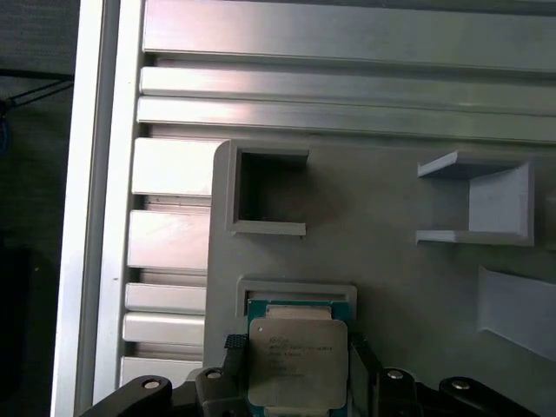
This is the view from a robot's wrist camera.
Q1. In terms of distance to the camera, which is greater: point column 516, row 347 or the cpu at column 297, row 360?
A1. Point column 516, row 347 is further.

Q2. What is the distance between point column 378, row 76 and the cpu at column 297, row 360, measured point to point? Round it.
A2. It comes to 15 cm.

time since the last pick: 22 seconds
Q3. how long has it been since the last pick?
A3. it's been 22 seconds since the last pick.

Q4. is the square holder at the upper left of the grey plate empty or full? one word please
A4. empty

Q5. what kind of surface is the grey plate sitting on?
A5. a ribbed silver metal surface

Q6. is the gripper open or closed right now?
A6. it's closed around the chip, with a finger on each side.

